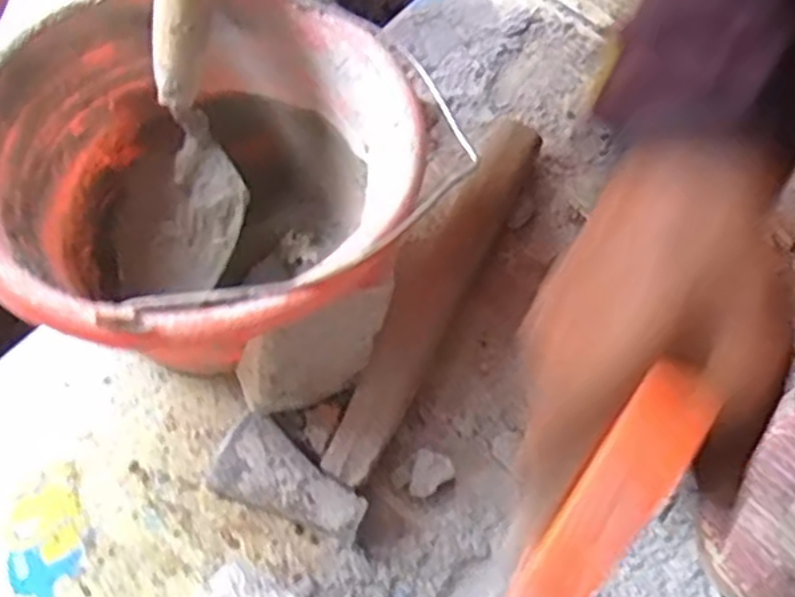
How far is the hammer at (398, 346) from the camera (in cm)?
53.7
